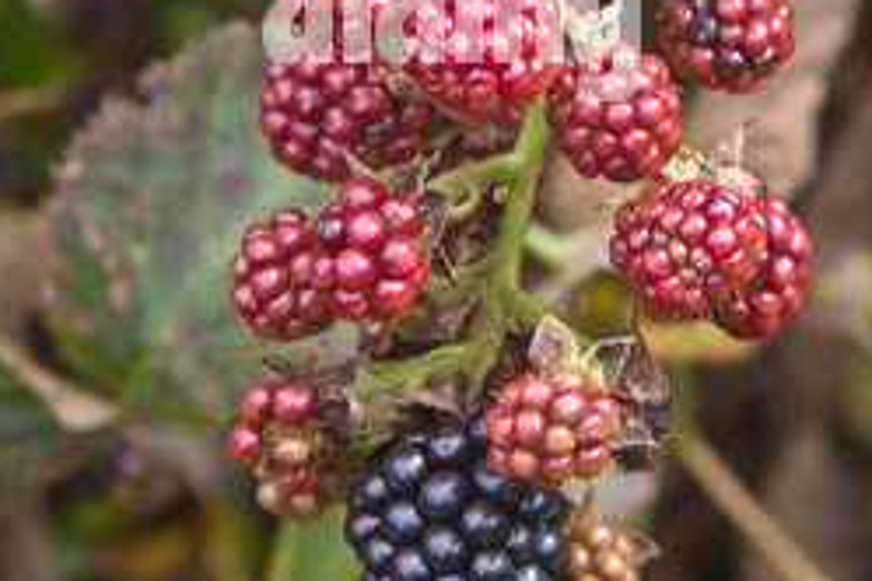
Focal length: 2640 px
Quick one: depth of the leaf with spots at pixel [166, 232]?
31.7 cm
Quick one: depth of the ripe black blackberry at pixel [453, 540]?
22.5 cm
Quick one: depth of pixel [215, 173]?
31.4 cm
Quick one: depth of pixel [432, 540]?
22.6 cm
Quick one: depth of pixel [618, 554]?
23.0 cm
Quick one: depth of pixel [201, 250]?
31.6 cm
